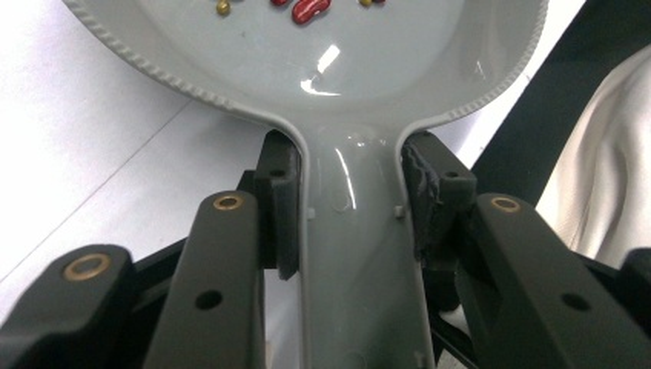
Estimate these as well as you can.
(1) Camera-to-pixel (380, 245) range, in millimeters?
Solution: Around 87 millimetres.
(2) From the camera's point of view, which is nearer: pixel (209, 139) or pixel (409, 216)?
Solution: Pixel (409, 216), it seems.
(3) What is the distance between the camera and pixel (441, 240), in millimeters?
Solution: Roughly 82 millimetres.
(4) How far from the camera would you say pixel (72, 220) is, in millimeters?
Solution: Somewhere near 112 millimetres.
